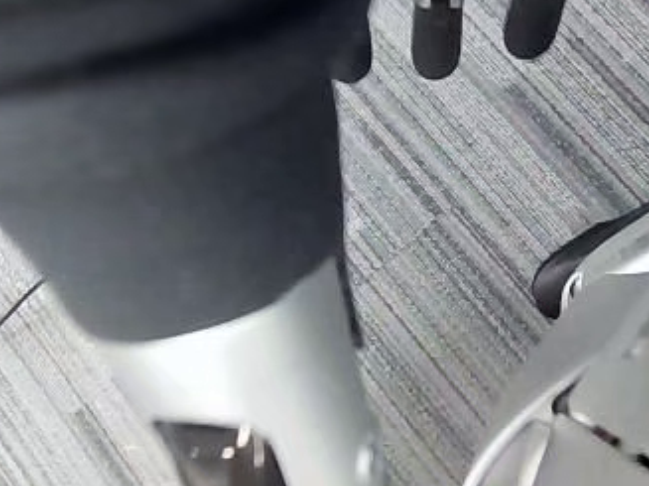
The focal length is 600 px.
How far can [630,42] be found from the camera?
0.51m

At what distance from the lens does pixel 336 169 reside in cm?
8.5

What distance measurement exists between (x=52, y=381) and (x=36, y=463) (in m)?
0.11

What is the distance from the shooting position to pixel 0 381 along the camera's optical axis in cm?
77.9

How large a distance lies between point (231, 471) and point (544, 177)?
503 millimetres

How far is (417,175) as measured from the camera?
1.907 feet

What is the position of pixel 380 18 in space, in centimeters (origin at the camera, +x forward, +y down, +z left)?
(57.4, -22.1, -5.5)

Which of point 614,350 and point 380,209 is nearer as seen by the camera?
point 614,350

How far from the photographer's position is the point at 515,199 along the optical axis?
554 mm

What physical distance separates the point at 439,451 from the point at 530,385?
469 mm

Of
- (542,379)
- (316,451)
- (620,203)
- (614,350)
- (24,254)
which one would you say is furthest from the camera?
(620,203)

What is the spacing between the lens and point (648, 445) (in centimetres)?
10.6

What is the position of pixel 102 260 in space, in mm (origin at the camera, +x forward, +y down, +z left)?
(78, 2, 28)

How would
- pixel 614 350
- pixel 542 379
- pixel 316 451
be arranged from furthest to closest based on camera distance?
1. pixel 542 379
2. pixel 614 350
3. pixel 316 451

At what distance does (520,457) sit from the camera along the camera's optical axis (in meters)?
0.15

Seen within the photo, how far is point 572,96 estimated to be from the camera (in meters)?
0.53

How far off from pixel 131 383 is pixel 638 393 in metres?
0.09

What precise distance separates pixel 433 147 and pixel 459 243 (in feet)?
0.32

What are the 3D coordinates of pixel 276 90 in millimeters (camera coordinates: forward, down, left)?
(65, -17, 5)

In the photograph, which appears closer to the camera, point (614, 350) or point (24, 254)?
point (24, 254)

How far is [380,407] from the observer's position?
0.63 meters

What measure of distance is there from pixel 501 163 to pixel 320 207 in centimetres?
50.4

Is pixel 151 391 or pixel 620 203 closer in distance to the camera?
pixel 151 391
